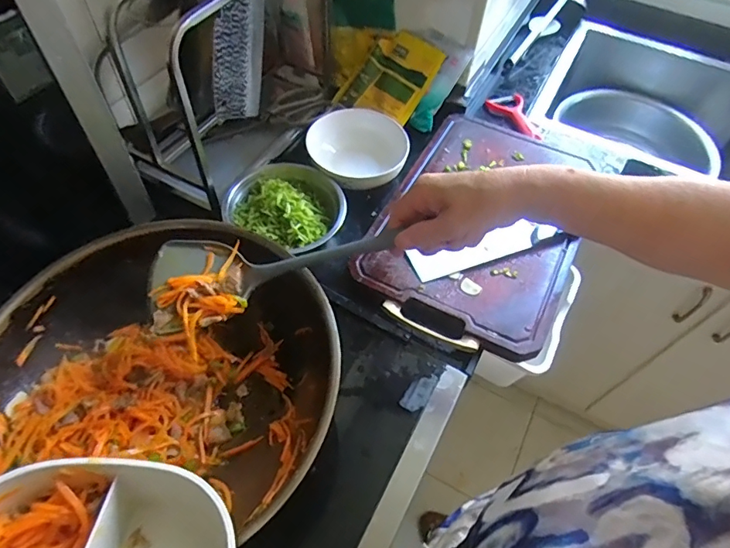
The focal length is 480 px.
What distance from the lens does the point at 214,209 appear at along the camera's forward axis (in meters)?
0.69

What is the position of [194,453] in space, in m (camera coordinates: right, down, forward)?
(-0.161, 0.170, 0.452)

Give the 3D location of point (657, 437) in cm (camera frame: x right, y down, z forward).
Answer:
(17.0, 9.5, 27.9)

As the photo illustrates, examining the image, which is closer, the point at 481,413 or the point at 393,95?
the point at 393,95

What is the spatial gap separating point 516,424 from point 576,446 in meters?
1.09

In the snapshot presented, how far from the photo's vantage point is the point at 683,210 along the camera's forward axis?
361mm

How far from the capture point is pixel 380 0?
0.77 metres

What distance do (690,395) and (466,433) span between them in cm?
54.5

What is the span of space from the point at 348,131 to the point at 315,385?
43.9cm

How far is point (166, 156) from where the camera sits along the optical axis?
0.66 metres

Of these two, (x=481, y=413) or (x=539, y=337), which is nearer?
(x=539, y=337)

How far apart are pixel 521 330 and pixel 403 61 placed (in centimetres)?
47.5

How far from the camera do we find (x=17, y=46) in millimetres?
438

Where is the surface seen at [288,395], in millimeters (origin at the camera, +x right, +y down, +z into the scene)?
(-77, 121, 478)

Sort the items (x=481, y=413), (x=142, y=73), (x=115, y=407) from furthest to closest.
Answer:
(x=481, y=413) → (x=142, y=73) → (x=115, y=407)

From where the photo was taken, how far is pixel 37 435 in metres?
0.43

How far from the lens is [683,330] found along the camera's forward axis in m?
0.91

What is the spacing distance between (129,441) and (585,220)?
1.428 feet

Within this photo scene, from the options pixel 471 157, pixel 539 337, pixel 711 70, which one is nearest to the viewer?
pixel 539 337

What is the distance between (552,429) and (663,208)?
3.731 feet

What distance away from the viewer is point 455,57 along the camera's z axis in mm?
776

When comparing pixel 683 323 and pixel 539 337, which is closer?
pixel 539 337

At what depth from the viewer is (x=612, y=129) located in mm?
1175
